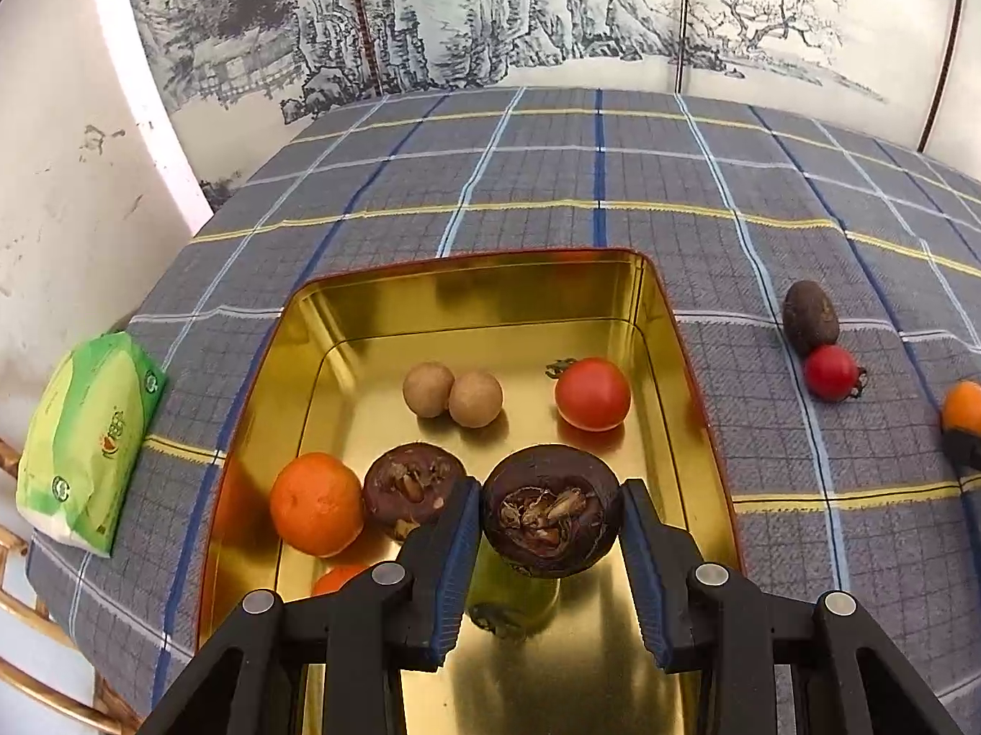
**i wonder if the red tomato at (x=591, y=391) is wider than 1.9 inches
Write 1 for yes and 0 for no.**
0

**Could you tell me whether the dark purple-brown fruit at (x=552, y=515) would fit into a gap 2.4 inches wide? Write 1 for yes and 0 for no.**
1

